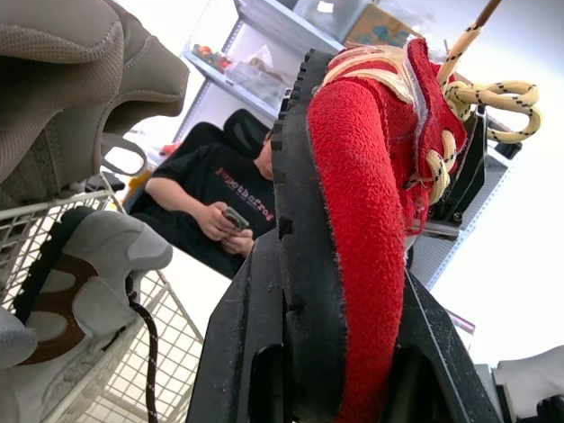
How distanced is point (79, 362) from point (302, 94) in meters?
0.202

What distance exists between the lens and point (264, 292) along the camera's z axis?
0.068 metres

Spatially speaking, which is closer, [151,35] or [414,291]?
[414,291]

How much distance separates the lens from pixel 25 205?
0.194 metres

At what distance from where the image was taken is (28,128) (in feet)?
0.460

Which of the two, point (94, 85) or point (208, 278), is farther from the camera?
point (208, 278)

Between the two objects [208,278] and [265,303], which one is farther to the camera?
[208,278]

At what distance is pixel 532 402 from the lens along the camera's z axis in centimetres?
27.8

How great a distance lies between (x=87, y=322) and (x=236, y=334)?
174 mm

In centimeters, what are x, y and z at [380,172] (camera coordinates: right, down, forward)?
(1.7, -0.7, 6.3)

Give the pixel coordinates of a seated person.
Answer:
[217, 196]

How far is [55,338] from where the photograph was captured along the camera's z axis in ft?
0.633

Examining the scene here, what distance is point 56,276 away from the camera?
203 mm

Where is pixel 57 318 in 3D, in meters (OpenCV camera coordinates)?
(-0.125, 0.059, 0.196)

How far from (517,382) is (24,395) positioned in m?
0.348

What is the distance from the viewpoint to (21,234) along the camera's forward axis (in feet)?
0.635

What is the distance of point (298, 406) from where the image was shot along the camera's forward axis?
0.061 meters

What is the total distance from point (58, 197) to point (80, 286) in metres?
0.054
